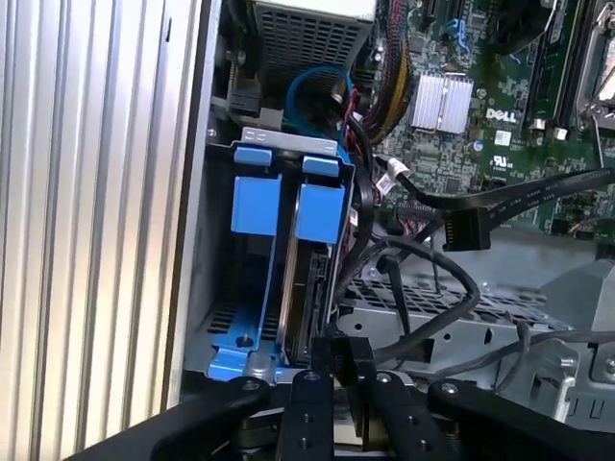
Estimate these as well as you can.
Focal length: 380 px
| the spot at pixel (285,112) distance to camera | 0.231 metres |
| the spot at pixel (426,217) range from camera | 0.313 metres |
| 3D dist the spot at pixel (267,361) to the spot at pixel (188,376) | 0.039 metres |
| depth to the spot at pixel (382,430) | 0.098 metres |
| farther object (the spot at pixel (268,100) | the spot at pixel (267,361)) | The spot at pixel (268,100) |
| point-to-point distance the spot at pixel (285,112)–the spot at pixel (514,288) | 0.264 metres |
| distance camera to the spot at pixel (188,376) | 0.182 metres |
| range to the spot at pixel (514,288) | 0.346 metres |
